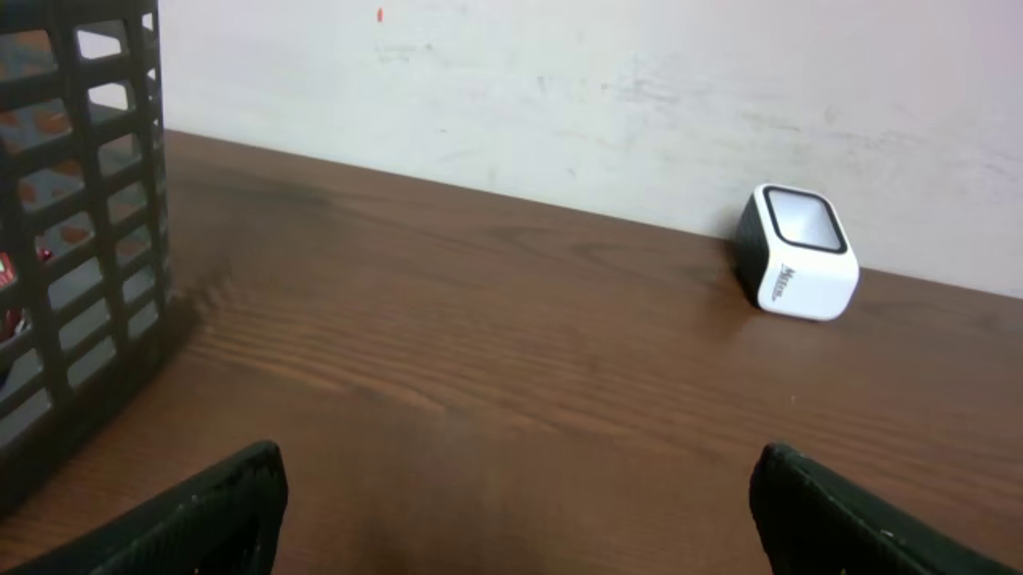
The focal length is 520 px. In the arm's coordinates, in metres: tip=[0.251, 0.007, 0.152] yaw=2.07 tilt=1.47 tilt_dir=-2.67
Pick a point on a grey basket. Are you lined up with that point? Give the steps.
Grey basket: pixel (83, 186)
Where the gripper would land, going straight down: below the picture
Offset right in the picture ≈ -0.168 m
Offset up in the picture ≈ 0.132 m
Picture right, in the arm's axes = (cos(yaw), sin(yaw)) = (cos(2.07), sin(2.07)) = (-0.479, 0.878)
Picture up, in the arm's axes = (-sin(yaw), cos(yaw)) = (-0.878, -0.479)
Move = offset right * picture right + offset up * picture up = -0.168 * (-0.479, 0.878) + 0.132 * (-0.878, -0.479) = (-0.035, -0.211) m
Target = tip + move = (0.251, 0.007) + (-0.035, -0.211) = (0.216, -0.204) m
Distance to move = sqrt((-0.035)^2 + (-0.211)^2) = 0.214 m
Lined up (within 0.02 m)? 0.214 >= 0.02, so no
